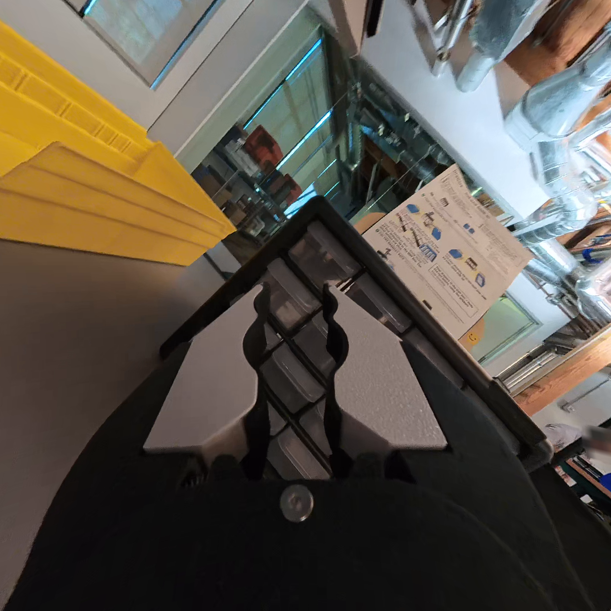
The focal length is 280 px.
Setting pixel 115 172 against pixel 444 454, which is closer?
pixel 444 454

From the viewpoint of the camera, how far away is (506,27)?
187.8 centimetres

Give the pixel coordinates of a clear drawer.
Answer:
[292, 300]

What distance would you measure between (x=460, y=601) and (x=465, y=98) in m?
3.461

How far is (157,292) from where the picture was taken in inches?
13.46

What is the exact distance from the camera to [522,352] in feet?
12.508

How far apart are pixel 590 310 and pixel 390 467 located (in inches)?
153.15

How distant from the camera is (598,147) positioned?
207.7 centimetres

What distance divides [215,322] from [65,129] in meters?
0.439

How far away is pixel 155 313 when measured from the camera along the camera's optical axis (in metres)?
0.310

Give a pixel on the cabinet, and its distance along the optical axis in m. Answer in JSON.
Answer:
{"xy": [435, 343], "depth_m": 0.215}

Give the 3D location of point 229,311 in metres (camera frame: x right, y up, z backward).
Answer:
(-0.030, -0.002, -0.109)

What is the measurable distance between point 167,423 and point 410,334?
194 millimetres

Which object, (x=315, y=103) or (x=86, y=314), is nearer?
(x=86, y=314)

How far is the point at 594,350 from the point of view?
2499 millimetres

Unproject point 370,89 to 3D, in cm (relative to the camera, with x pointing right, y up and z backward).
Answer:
(80.1, 266.8, -348.6)

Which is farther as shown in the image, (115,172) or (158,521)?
(115,172)

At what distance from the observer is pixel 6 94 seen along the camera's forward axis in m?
0.295

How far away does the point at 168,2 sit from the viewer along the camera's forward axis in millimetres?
2308
